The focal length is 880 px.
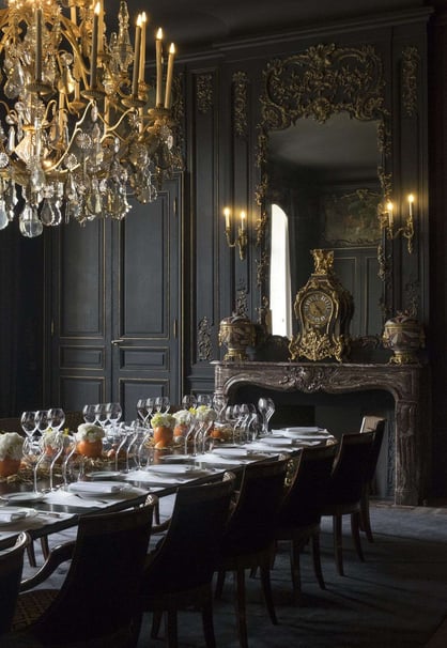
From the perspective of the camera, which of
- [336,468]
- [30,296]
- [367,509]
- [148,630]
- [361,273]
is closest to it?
[148,630]

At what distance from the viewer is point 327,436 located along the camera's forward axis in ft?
19.3

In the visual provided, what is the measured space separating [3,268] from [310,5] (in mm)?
3856

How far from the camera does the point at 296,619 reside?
13.9 ft

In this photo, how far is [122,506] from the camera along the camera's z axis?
349 centimetres

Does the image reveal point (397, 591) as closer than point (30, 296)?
Yes

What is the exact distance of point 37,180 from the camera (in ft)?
15.2

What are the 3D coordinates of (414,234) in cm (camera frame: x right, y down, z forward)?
(163, -76, 752)

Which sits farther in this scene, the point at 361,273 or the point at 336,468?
the point at 361,273

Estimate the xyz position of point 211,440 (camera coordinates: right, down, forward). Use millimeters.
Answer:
(-71, 669, 5090)

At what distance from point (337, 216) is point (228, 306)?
1351mm

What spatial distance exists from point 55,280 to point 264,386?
9.16 ft

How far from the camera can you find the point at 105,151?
16.3ft

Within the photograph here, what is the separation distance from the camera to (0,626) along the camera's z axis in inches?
92.9

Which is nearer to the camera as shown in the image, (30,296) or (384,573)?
(384,573)

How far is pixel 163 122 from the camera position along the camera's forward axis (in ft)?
15.7

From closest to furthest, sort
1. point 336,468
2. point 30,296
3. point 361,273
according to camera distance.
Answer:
1. point 336,468
2. point 361,273
3. point 30,296

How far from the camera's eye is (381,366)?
7297mm

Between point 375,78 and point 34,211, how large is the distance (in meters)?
3.99

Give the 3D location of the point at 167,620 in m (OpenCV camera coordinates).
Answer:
(-0.21, 1.10, 3.28)

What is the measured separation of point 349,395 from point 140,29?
13.7ft

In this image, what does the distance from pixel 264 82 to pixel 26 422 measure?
486cm

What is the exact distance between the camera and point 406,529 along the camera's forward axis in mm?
6309
